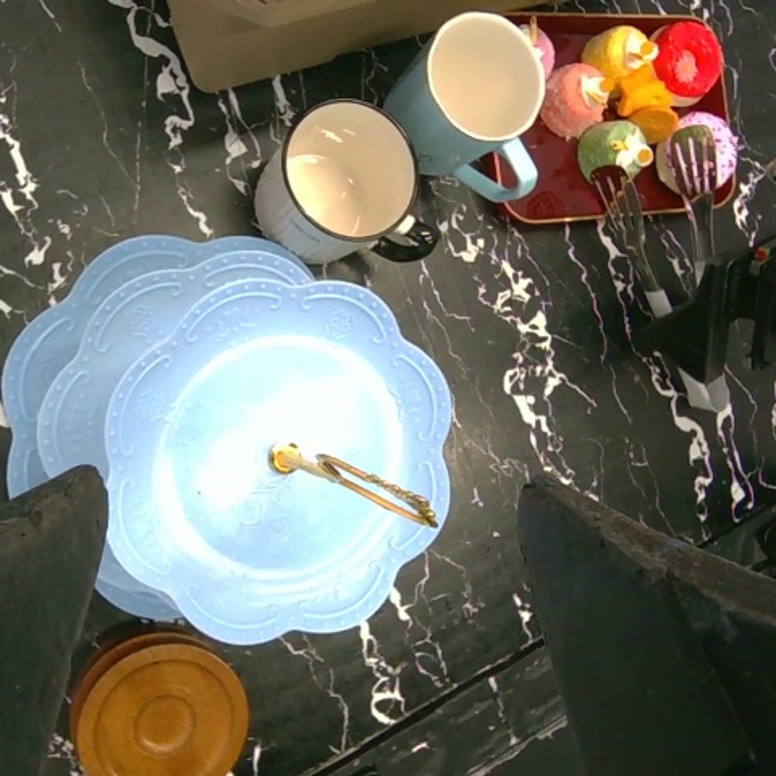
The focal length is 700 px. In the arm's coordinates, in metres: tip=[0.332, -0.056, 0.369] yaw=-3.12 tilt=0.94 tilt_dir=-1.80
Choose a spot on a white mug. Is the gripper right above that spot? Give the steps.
White mug: pixel (340, 177)
Where the gripper would land: (202, 444)
Gap right in the picture ≈ 0.100 m
Gap up in the picture ≈ 0.156 m
Picture right, in the arm's axes = (cos(yaw), sin(yaw)) = (cos(-3.12), sin(-3.12)) = (-1.000, -0.022)
Picture up, in the arm's axes = (-sin(yaw), cos(yaw)) = (0.022, -1.000)
Move = gap right × picture right + gap up × picture up = 0.100 × (-1.000, -0.022) + 0.156 × (0.022, -1.000) = (-0.097, -0.158) m
New position = tip + move = (0.332, -0.056) + (-0.097, -0.158) = (0.235, -0.214) m
Distance to move = √((-0.097)² + (-0.158)²) = 0.185 m
Lined up (within 0.02 m)? 0.185 ≥ 0.02, so no
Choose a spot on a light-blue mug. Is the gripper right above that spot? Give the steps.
Light-blue mug: pixel (463, 104)
Where the gripper would land: (202, 444)
Gap right in the picture ≈ 0.177 m
Gap up in the picture ≈ 0.206 m
Picture right, in the arm's axes = (cos(yaw), sin(yaw)) = (cos(-3.12), sin(-3.12)) = (-1.000, -0.022)
Picture up, in the arm's axes = (-sin(yaw), cos(yaw)) = (0.022, -1.000)
Move = gap right × picture right + gap up × picture up = 0.177 × (-1.000, -0.022) + 0.206 × (0.022, -1.000) = (-0.172, -0.210) m
New position = tip + move = (0.332, -0.056) + (-0.172, -0.210) = (0.160, -0.266) m
Distance to move = √((-0.172)² + (-0.210)²) = 0.271 m
Lined up (within 0.02 m)? 0.271 ≥ 0.02, so no
